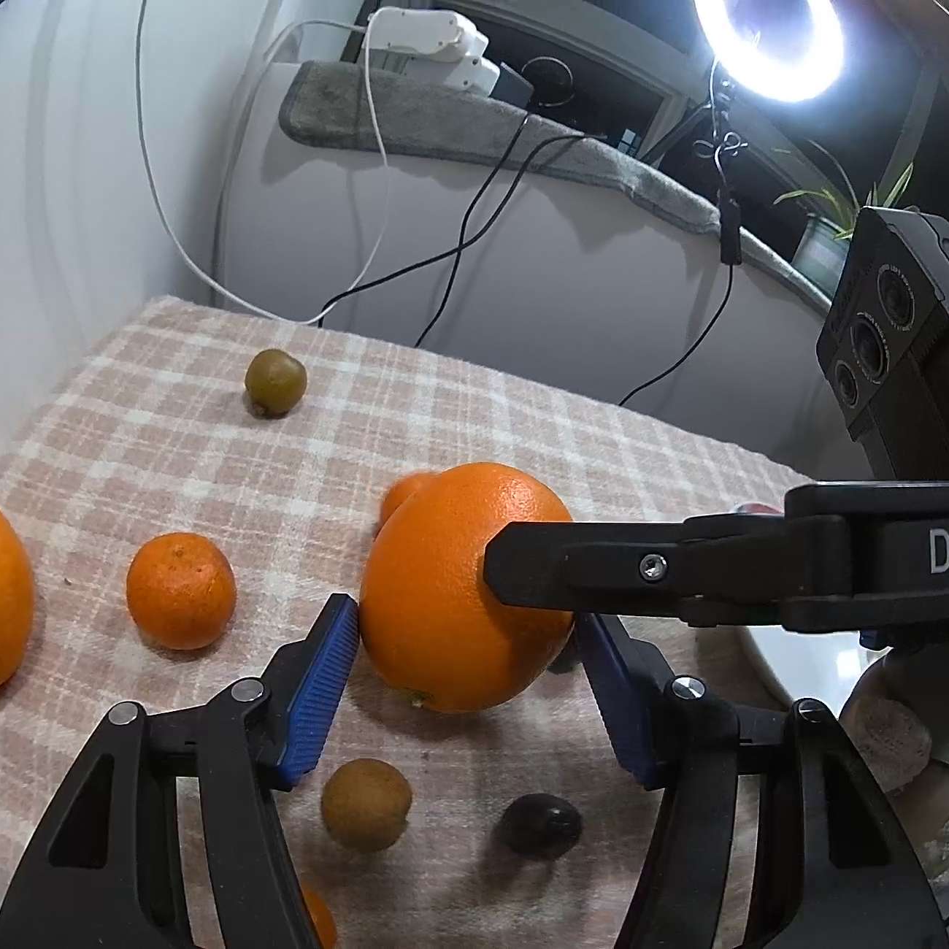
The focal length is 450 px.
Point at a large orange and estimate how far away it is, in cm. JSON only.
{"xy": [433, 598], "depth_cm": 10.4}
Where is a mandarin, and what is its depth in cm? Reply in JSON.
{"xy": [182, 592], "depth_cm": 11.0}
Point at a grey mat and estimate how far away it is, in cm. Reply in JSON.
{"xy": [477, 123], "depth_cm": 29.2}
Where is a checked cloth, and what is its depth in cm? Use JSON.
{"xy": [477, 408], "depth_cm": 26.9}
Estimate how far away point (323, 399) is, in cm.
23.2
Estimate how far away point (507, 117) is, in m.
0.289
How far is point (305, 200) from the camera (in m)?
0.335
